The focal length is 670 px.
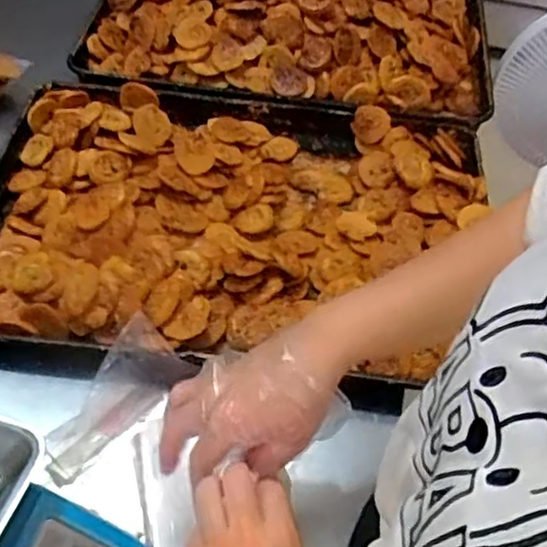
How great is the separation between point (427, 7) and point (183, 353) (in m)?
0.725

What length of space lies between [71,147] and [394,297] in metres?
0.524

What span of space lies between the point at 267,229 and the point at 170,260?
138mm

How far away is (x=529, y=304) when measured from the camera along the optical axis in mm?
281

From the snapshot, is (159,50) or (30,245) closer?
(30,245)

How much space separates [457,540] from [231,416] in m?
0.235

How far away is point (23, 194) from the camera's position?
0.798 metres

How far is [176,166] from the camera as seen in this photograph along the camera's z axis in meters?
0.842

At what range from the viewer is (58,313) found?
0.677m

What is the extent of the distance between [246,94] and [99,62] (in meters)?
0.246

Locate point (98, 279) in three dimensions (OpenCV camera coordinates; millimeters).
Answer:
(-180, 6, 687)

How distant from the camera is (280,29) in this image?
93.5 centimetres

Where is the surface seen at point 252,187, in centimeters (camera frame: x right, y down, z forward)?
(-2.6, -10.6, 81.6)

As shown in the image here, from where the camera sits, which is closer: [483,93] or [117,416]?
[117,416]

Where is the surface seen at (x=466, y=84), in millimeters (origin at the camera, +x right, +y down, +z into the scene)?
(291, -285, 1003)

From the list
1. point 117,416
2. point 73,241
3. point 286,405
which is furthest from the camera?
point 73,241

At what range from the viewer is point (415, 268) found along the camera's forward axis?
0.497 metres

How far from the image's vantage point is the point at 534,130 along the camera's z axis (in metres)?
1.088

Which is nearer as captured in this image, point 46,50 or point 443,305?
point 443,305

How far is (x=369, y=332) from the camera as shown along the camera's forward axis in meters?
0.472

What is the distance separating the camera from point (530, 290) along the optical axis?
284 mm

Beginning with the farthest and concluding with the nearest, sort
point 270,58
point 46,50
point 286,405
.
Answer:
point 46,50, point 270,58, point 286,405

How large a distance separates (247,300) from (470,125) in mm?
426
